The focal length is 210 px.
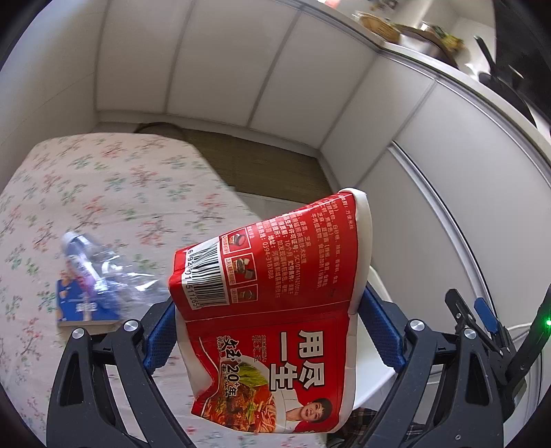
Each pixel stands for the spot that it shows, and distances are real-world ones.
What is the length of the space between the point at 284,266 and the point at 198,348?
5.8cm

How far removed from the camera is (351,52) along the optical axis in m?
0.64

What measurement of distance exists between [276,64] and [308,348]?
928 millimetres

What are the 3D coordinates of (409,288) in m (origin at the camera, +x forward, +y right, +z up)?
(0.512, 0.392, -0.183)

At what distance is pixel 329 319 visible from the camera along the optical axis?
88 millimetres

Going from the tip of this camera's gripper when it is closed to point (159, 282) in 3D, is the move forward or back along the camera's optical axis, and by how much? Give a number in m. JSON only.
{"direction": "forward", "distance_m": 0.098}

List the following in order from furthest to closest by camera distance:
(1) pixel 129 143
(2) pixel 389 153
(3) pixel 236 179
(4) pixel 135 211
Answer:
(3) pixel 236 179 > (2) pixel 389 153 > (1) pixel 129 143 > (4) pixel 135 211

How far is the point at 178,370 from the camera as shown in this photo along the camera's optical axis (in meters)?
0.17

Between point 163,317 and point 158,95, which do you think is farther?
point 158,95

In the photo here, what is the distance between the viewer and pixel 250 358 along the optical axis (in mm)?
81

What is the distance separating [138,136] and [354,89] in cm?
90.6

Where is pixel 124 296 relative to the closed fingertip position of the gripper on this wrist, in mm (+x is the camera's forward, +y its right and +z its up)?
(63, -179, -48)

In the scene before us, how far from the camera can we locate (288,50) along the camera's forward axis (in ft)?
2.08

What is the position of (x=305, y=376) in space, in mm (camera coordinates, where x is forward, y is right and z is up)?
(77, 13, -67)

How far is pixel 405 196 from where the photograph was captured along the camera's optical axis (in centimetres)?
56.8

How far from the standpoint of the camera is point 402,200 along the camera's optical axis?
580 millimetres

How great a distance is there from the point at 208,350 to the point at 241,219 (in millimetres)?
267

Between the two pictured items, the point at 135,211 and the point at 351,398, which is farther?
the point at 135,211

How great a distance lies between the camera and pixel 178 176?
34.2 centimetres

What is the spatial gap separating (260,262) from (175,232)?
24.1 cm

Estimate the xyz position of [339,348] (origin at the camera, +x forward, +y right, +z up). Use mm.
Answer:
(83, 29, -56)

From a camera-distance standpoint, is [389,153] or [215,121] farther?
[215,121]

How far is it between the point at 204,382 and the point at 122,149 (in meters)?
0.42

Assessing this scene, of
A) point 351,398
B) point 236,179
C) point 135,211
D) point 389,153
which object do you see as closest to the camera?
point 351,398

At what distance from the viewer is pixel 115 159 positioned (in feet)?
0.97

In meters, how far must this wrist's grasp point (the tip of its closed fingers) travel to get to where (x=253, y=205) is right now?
0.63

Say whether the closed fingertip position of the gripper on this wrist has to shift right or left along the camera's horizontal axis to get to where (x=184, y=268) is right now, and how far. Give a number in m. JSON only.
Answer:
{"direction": "left", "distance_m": 0.039}
